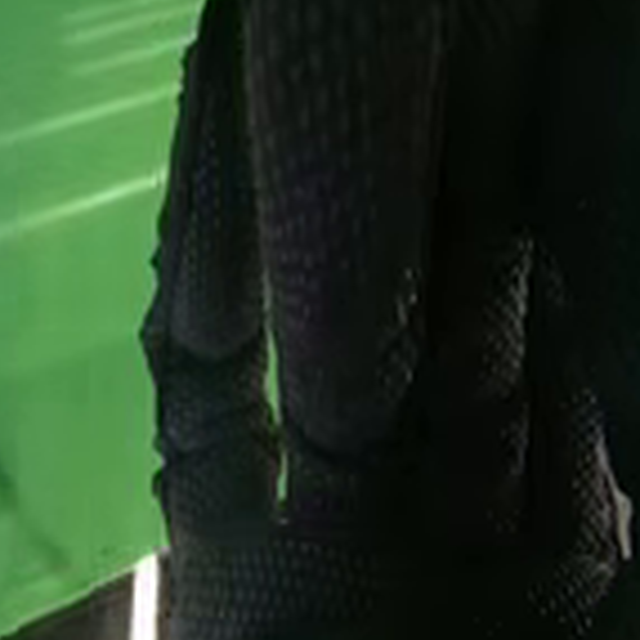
1. Is pixel <6, 507> nearer to the point the photo was taken from than pixel <51, 127>? Reply YES or NO.
NO
2. How far does the camera sit from pixel <15, 619>?
1.33 metres
3. What's the 3D distance pixel <24, 427> to pixel <136, 543>?
0.31 metres
4. Which is the more faraway one, pixel <105, 109> or pixel <136, 543>?
Pixel <136, 543>
5. Pixel <24, 427> is how far from the camera?
1.23 metres
